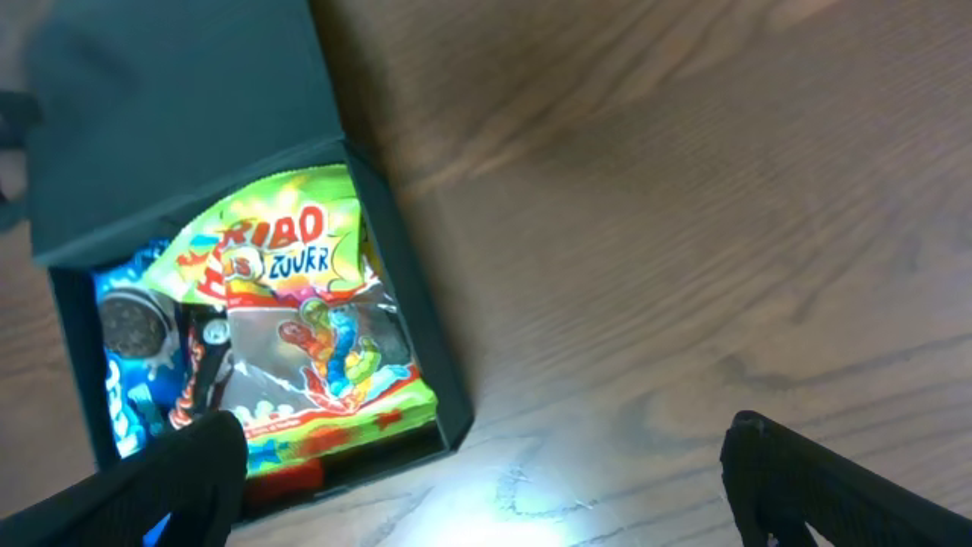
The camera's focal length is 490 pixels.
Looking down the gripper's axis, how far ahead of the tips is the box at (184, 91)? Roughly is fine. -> 26 centimetres forward.
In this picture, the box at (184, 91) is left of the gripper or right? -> Left, I think.
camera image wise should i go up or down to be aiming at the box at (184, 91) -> Needs to go up.
